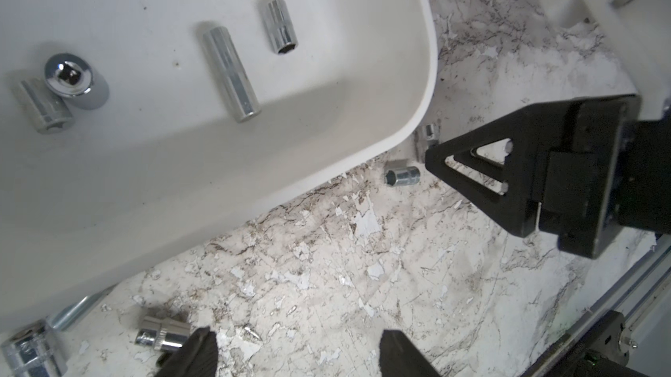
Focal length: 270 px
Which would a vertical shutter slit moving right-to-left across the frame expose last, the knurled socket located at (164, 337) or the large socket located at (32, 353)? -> the large socket
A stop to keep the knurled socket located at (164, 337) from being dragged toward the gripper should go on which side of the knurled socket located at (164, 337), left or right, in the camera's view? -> right
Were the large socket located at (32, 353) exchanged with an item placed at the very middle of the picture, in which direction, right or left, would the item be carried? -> left
